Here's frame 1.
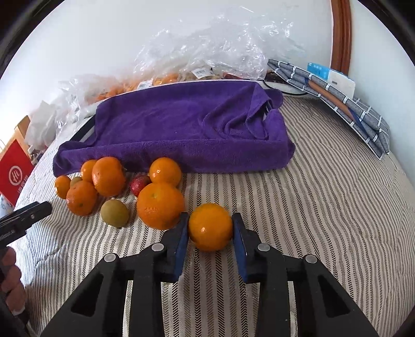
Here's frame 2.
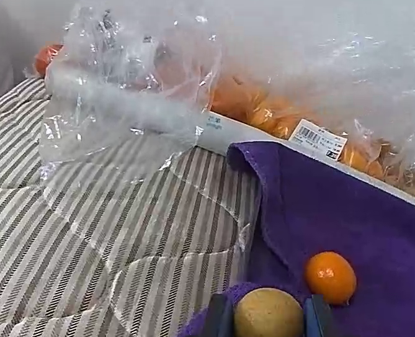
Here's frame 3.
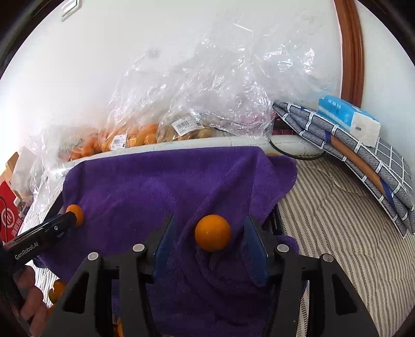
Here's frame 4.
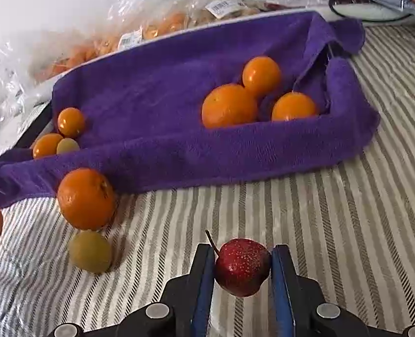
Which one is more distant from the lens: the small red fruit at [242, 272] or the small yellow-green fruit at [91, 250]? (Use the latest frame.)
the small yellow-green fruit
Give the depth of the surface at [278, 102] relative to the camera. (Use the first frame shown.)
25.0 cm
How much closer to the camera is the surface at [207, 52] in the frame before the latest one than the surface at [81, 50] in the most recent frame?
26.9 cm
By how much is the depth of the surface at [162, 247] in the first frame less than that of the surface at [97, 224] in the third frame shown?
9.7 cm
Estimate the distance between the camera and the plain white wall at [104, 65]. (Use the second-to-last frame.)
26.5 cm
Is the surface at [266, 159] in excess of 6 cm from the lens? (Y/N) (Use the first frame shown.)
Y
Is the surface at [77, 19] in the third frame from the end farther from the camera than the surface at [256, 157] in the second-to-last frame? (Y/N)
Y
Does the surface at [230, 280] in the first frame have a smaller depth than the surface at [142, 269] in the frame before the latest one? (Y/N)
N
